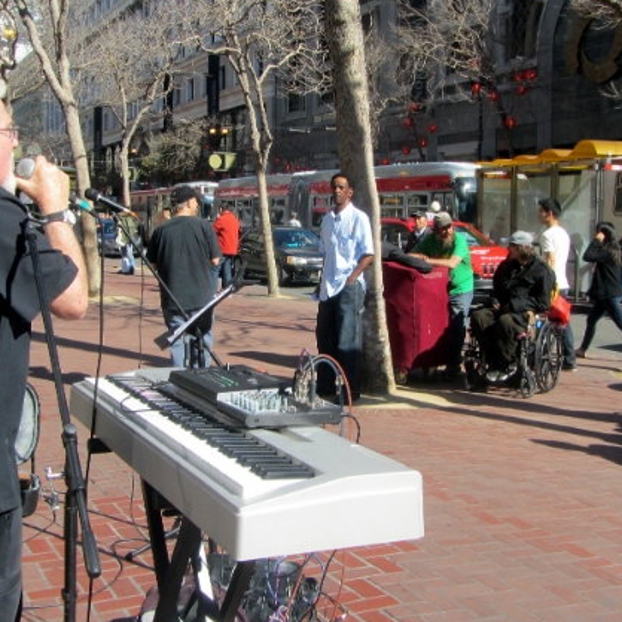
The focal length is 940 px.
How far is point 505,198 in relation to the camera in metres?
23.0

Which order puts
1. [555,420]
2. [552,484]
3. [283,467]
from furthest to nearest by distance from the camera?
[555,420]
[552,484]
[283,467]

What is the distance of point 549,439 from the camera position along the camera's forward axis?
7.36m

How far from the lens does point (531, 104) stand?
3201 centimetres

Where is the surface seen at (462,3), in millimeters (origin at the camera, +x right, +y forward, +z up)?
(4929, 30453, 10032)

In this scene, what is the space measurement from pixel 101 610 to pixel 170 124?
53973 mm

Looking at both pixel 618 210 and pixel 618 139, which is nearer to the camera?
pixel 618 210

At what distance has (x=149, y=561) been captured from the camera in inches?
176

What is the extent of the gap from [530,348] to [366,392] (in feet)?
5.44

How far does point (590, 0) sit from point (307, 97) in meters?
21.9

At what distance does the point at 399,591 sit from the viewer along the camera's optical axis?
4.22 metres

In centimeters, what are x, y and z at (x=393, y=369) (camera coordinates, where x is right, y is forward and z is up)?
(83, 947, -59)

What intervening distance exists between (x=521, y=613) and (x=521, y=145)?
101ft

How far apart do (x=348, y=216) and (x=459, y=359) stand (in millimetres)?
2483

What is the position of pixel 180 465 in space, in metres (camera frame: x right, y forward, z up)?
(-0.31, 2.23, -0.37)

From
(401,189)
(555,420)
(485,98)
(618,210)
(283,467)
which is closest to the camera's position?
(283,467)

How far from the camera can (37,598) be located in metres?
4.01

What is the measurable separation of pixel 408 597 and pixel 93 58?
3158cm

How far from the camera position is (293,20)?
21696 millimetres

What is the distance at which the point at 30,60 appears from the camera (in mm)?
40233

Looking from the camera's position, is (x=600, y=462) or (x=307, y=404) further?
(x=600, y=462)

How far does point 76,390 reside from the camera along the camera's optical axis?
10.5 ft

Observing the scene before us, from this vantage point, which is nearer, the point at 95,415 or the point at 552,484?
the point at 95,415
